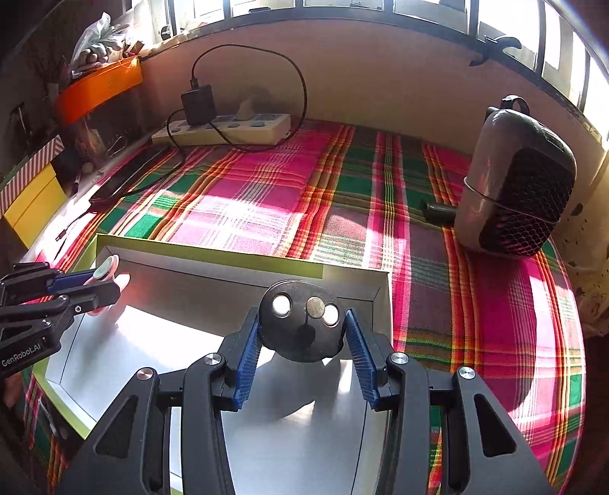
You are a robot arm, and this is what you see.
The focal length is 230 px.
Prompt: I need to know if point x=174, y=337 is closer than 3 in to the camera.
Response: no

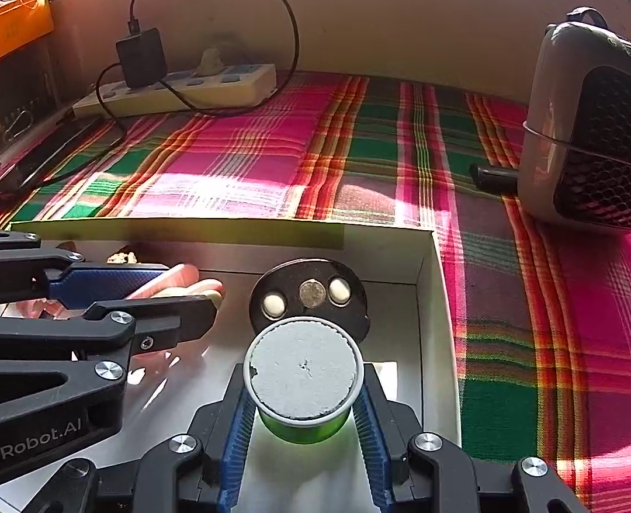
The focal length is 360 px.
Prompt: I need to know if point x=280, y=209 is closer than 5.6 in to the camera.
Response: no

